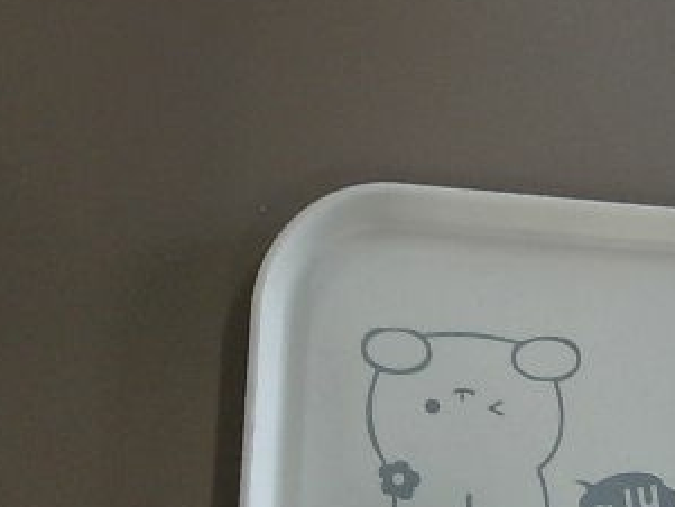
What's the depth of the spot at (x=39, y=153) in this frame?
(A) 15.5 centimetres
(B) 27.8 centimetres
B
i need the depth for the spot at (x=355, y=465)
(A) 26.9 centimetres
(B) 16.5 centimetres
A
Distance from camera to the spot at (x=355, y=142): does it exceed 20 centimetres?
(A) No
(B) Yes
B
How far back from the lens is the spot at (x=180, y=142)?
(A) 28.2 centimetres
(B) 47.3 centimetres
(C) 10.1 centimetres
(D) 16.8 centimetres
A
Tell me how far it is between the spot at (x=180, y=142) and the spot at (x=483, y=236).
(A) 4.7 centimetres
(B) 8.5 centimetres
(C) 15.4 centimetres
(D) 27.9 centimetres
B
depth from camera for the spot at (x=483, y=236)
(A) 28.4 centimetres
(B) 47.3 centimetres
A
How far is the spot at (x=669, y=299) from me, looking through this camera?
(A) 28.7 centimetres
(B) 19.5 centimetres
A
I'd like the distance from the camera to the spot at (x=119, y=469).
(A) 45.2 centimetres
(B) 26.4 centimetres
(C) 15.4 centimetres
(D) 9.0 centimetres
B
